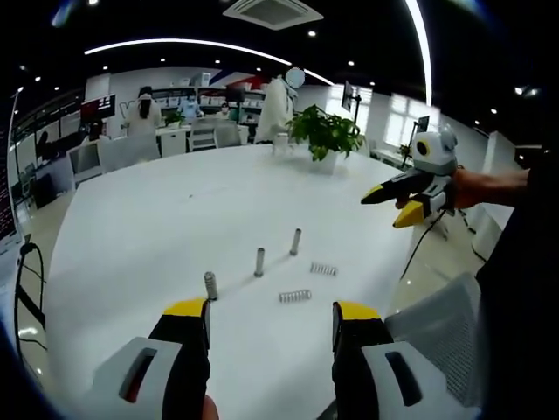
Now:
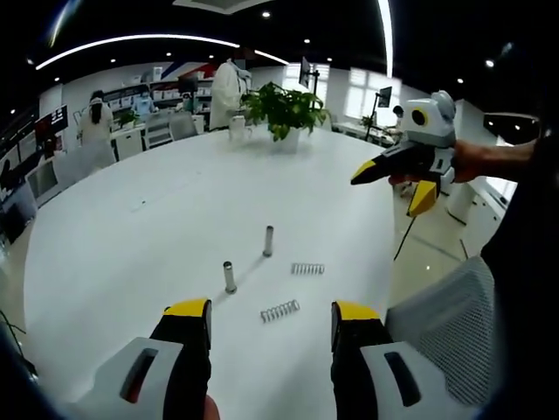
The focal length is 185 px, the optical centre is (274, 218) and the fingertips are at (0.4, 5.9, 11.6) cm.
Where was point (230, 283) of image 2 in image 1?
[259, 268]
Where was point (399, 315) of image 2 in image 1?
[398, 320]
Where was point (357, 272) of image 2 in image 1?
[365, 280]
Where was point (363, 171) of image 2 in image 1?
[372, 192]
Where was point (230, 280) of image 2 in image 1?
[259, 265]
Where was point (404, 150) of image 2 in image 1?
[410, 177]
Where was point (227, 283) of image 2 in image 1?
[257, 268]
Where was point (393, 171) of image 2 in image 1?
[399, 195]
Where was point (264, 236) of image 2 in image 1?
[292, 237]
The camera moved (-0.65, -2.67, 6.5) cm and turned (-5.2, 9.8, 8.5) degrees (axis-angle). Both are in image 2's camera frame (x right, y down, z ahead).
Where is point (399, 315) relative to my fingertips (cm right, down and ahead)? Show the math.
In image 1: (398, 320)
Lens distortion: too large to triangulate
Depth ≈ 20.4 cm
Right of the camera ≈ 18.8 cm
Down from the camera ≈ 14.5 cm
Offset = (right, down, depth) − fingertips = (18.8, 14.5, 20.4) − (0.4, 5.9, 11.6) = (18.4, 8.6, 8.8) cm
Between the fingers? no
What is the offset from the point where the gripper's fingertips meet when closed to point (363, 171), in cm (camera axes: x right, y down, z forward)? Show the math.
In image 1: (372, 192)
Lens distortion: too large to triangulate
Depth ≈ 23.5 cm
Right of the camera ≈ 12.6 cm
Down from the camera ≈ -6.8 cm
Offset = (right, down, depth) − fingertips = (12.6, -6.8, 23.5) − (0.4, 5.9, 11.6) = (12.2, -12.7, 11.9) cm
Between the fingers? no
